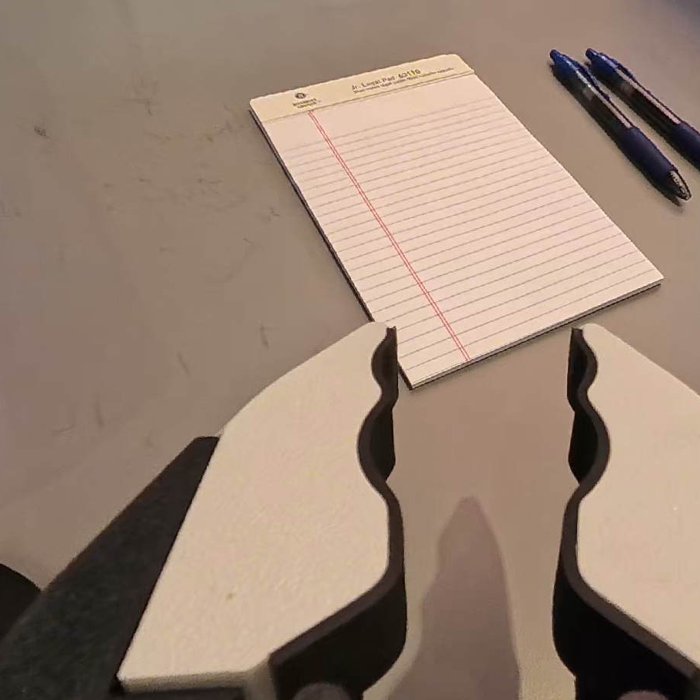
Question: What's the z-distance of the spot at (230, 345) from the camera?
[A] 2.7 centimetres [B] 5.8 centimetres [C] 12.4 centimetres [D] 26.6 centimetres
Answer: D

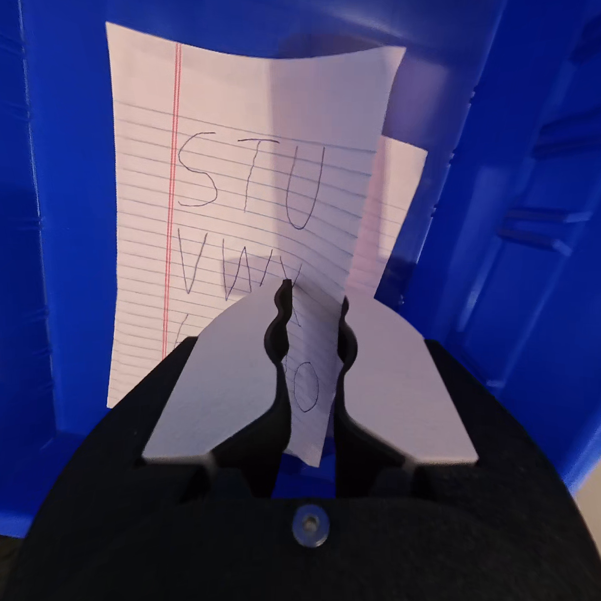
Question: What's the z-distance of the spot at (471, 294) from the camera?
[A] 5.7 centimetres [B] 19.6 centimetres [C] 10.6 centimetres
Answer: C

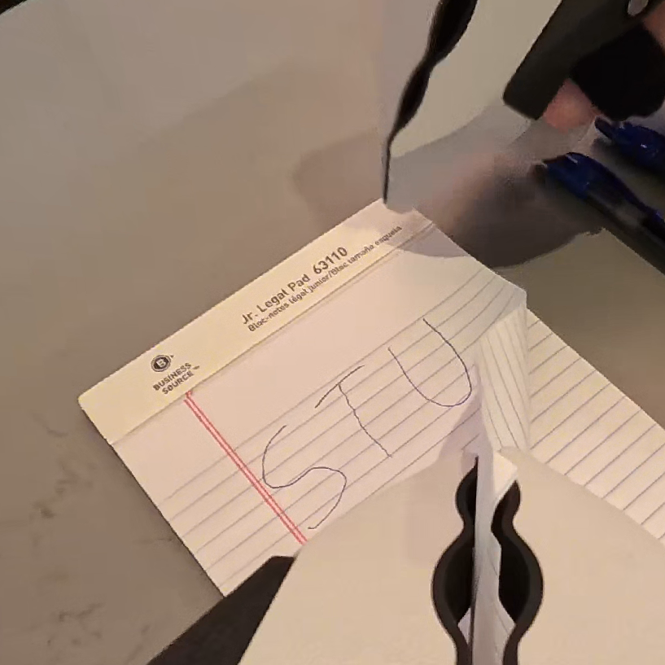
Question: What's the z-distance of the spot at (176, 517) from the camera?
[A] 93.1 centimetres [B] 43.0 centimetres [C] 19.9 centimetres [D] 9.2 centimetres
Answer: C

